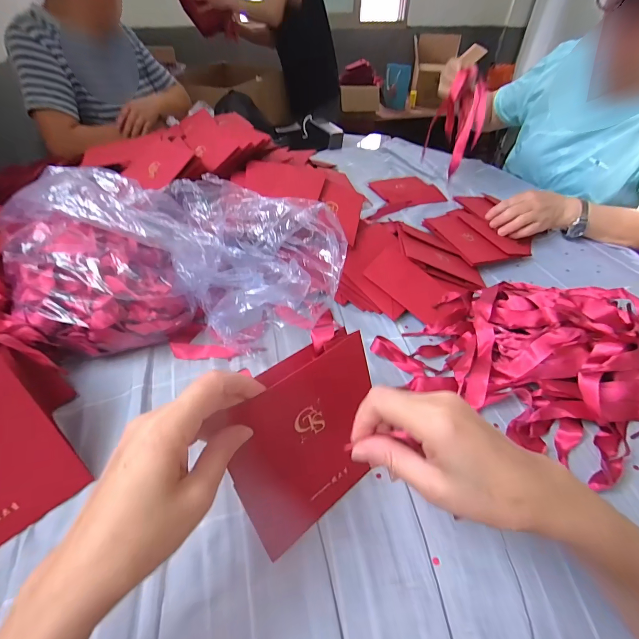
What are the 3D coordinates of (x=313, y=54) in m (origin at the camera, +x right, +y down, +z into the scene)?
(-0.028, -1.230, 1.543)

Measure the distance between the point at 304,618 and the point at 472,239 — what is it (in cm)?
56.7

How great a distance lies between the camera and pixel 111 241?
42.2 cm

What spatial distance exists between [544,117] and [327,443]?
2.838ft

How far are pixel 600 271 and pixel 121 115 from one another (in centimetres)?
122.6

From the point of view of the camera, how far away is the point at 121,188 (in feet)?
1.37

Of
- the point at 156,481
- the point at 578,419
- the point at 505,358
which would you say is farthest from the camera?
the point at 505,358

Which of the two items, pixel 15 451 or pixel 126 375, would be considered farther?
pixel 126 375

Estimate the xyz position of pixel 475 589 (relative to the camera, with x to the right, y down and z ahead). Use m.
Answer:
(0.119, 0.206, 0.255)

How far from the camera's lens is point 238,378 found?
213mm

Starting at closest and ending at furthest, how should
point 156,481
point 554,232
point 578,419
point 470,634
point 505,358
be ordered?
point 156,481
point 470,634
point 578,419
point 505,358
point 554,232

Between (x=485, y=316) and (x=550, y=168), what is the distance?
1.895ft

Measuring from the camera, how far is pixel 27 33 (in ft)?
2.70

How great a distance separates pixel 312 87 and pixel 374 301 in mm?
1616

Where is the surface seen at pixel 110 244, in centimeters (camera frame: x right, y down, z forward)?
(-26.3, -9.5, 42.0)

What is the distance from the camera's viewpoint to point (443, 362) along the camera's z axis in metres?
0.41

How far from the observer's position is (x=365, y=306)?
48.0 centimetres

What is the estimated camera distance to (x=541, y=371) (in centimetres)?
37.7

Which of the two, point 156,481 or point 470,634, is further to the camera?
point 470,634

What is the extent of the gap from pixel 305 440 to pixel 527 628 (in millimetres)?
203

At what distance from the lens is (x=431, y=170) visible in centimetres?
84.5

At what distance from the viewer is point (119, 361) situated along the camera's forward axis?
0.42 meters
